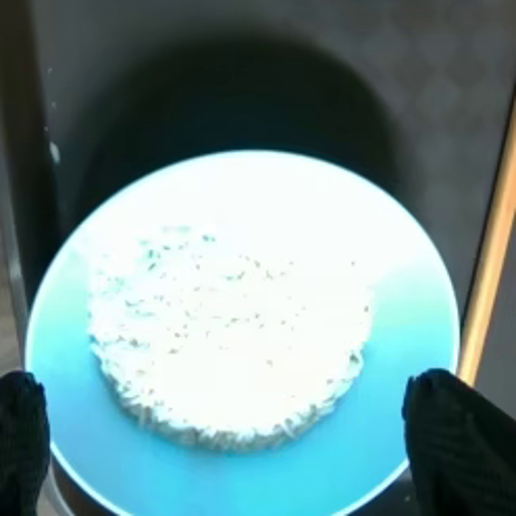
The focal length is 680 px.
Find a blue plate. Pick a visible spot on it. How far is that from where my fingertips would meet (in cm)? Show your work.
Where the fingertips would meet: at (215, 406), depth ≈ 9.5 cm
Blue plate: at (190, 492), depth ≈ 21.4 cm
Ahead = object depth - fingertip depth = 21.4 - 9.5 = 11.9 cm
Right of the fingertips ≈ -0.9 cm
Down from the fingertips ≈ 6.9 cm
Total distance = √(ahead² + right² + down²) = √(11.9² + (-0.9)² + 6.9²) = 13.8 cm
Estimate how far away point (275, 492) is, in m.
0.215
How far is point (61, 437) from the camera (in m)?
0.196
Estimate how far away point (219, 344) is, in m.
0.222
